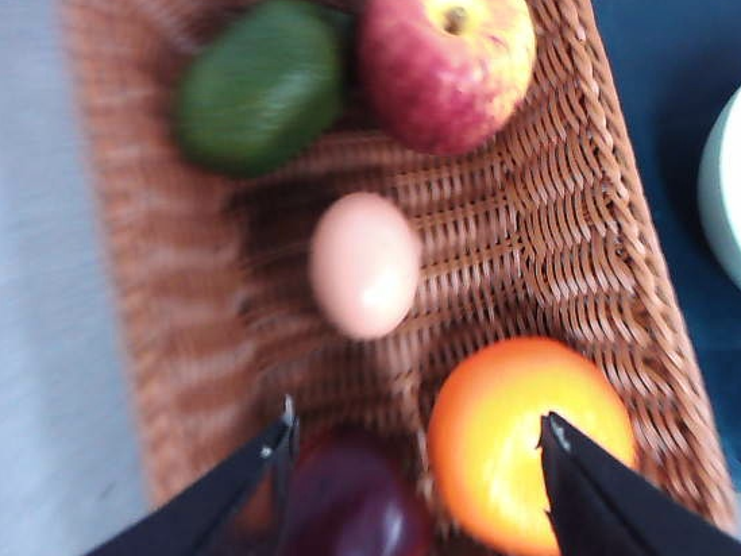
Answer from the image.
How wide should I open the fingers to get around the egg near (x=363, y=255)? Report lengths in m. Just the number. 0.044
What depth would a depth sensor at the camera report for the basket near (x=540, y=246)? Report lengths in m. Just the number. 0.280
